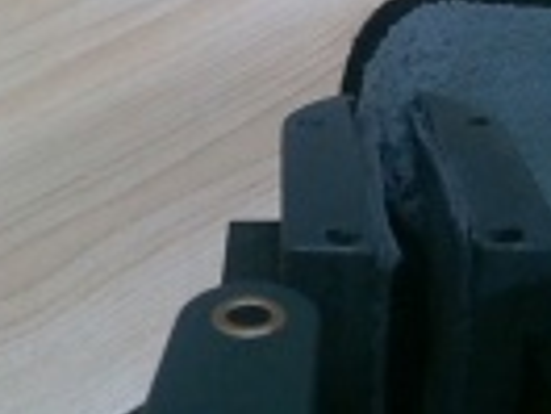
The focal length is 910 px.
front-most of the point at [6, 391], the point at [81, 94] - the point at [6, 391]
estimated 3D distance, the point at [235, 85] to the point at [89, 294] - 7.1 cm
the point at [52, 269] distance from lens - 22.9 cm
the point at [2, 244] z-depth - 23.2 cm
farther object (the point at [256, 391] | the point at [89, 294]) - the point at [89, 294]
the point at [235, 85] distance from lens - 25.4 cm
